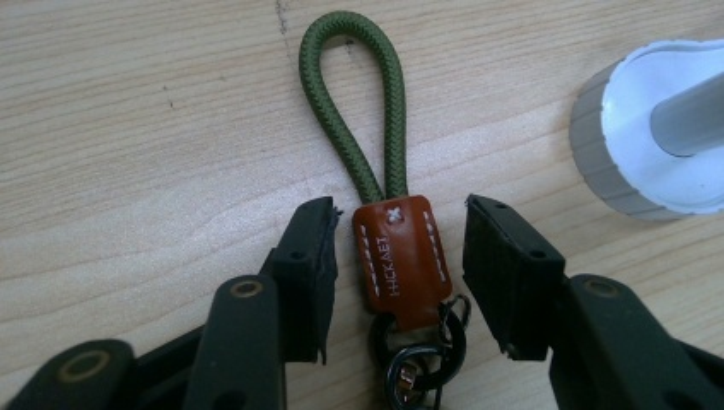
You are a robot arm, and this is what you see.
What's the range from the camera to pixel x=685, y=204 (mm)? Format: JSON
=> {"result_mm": 117}
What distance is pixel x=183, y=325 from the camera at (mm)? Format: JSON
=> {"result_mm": 114}
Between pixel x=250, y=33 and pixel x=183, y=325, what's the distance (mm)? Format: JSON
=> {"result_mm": 98}
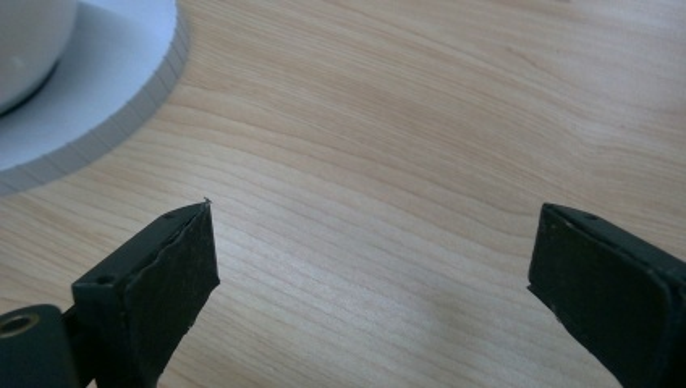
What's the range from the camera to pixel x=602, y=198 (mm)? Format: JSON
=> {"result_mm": 151}
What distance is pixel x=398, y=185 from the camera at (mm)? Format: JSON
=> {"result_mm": 154}
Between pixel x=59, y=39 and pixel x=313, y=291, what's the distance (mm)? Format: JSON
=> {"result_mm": 148}
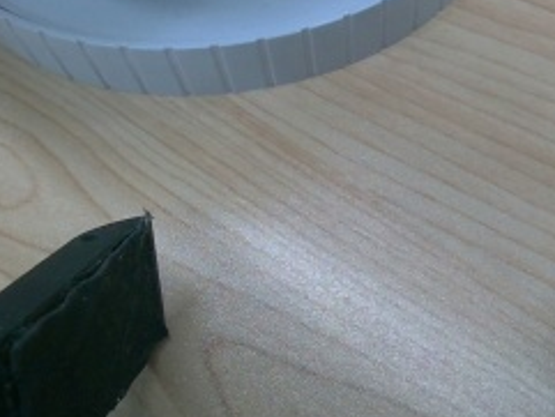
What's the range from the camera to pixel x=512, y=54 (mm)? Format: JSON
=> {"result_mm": 117}
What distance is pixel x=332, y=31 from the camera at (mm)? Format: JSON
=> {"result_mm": 112}
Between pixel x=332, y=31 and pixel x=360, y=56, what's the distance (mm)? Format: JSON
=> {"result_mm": 12}
